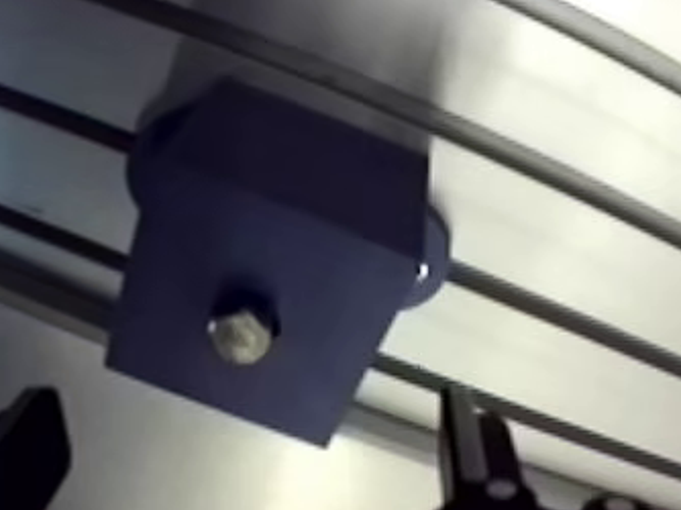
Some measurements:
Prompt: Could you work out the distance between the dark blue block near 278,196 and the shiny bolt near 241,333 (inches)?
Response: 1.5

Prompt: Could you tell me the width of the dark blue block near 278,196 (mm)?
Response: 72

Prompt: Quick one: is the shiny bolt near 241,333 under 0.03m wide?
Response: yes

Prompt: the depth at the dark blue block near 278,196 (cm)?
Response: 19.7

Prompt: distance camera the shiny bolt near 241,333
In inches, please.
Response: 8.2

